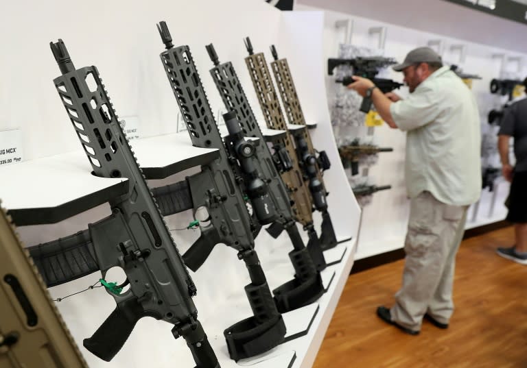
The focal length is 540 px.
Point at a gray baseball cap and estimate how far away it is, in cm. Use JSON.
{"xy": [418, 57], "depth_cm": 315.4}
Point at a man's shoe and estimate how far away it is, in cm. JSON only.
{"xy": [388, 320], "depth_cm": 354.9}
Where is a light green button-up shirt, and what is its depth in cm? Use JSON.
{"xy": [442, 139], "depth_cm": 308.6}
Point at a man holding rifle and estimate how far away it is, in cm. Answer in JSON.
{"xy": [430, 181], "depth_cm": 315.3}
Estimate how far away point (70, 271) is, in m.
1.718
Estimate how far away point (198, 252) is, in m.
2.103
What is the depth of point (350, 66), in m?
3.611
